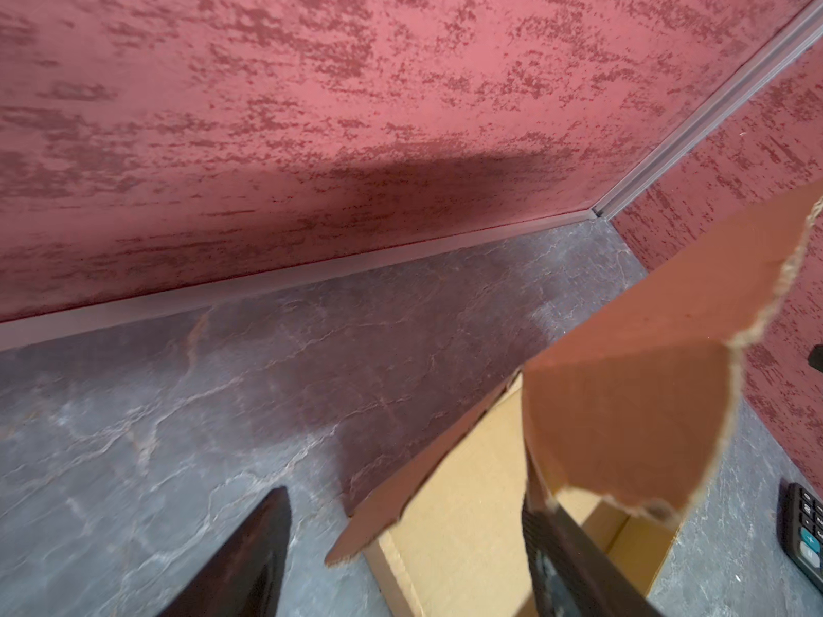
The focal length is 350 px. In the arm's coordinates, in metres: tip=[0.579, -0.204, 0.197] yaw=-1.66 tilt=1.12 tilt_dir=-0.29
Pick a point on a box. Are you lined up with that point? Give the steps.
Box: at (603, 429)
Going straight down, the gripper lands at: (302, 540)
Gap right in the image ≈ 0.025 m
Gap up in the image ≈ 0.008 m
Image right, in the arm's axes = (cos(yaw), sin(yaw)) = (cos(-1.66), sin(-1.66)) = (-0.089, -0.996)
Image up, in the arm's axes = (-sin(yaw), cos(yaw)) = (0.996, -0.089)
Move = gap right · image right + gap up · image up = 0.025 · (-0.089, -0.996) + 0.008 · (0.996, -0.089) = (0.006, -0.026) m
New position = tip + move = (0.579, -0.204) + (0.006, -0.026) = (0.585, -0.230) m
Distance to move = √(0.006² + (-0.026)²) = 0.027 m
Lined up (within 0.02 m)? 0.027 ≥ 0.02, so no
